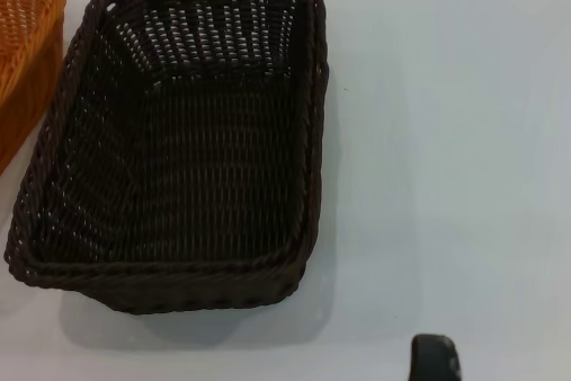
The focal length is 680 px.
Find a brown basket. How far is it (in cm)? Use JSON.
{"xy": [169, 197], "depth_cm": 54.9}
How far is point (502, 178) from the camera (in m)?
0.556
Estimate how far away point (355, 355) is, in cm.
47.5
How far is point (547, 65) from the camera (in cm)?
62.6
